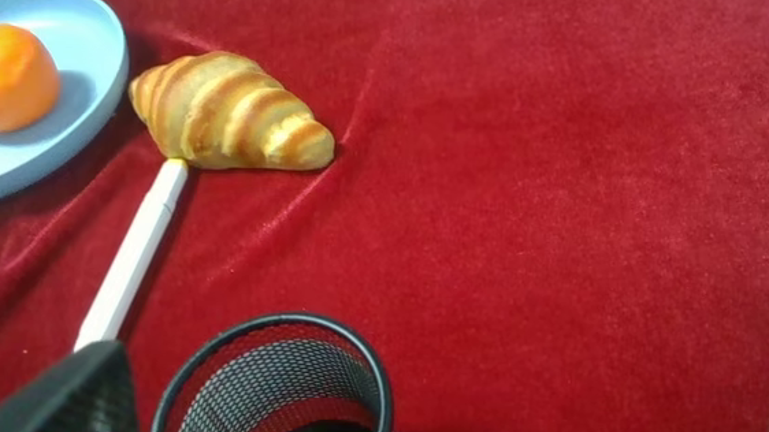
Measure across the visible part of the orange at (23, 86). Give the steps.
Real size ~ 6.2 cm
Endpoints: (23, 29), (23, 127)
Apparent size = 127 - 29 = 98 px
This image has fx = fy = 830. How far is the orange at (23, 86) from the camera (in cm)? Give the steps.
Distance from the camera = focal length * real size / apparent size = 830 * 6.2 / 98 = 52.5 cm
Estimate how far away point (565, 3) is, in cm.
60.4
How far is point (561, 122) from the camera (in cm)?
52.0
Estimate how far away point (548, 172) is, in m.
0.491
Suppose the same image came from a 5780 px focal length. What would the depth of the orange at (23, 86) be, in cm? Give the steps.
Distance from the camera = focal length * real size / apparent size = 5780 * 6.2 / 98 = 365.7 cm
